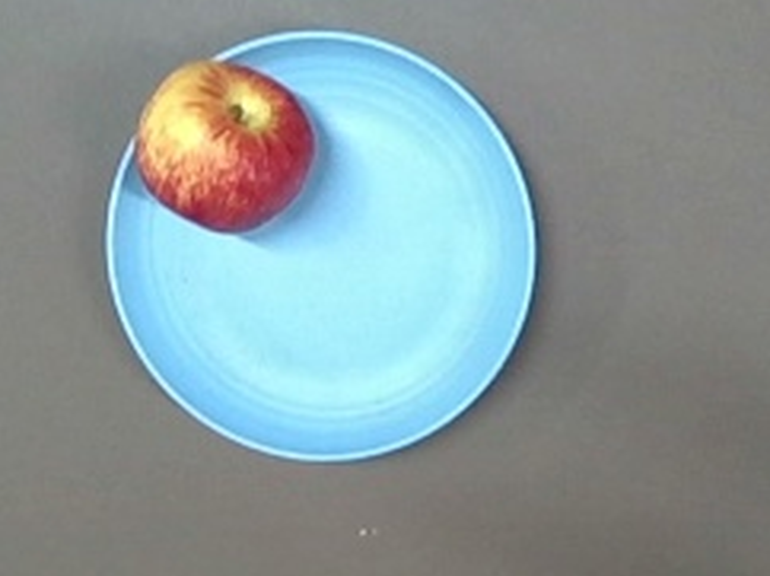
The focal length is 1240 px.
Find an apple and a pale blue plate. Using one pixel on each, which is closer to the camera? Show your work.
Apple: pixel (221, 144), depth ≈ 52.6 cm
Pale blue plate: pixel (361, 300), depth ≈ 60.0 cm
Comparison: 52.6 < 60.0
Answer: apple
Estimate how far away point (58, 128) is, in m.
0.595
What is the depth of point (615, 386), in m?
0.613
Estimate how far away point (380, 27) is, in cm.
58.6
